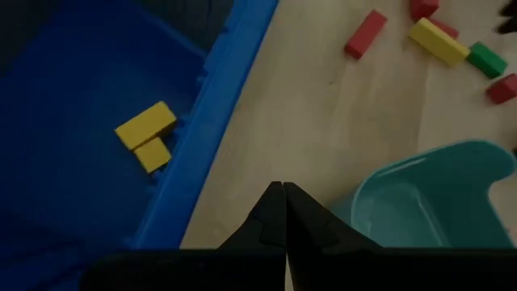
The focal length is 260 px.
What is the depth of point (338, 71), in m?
0.390
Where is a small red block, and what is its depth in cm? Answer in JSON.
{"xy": [449, 31], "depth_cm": 42.2}
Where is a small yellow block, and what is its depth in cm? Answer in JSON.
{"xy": [426, 33], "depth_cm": 41.1}
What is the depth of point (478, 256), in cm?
3.5
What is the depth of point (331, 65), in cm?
39.1
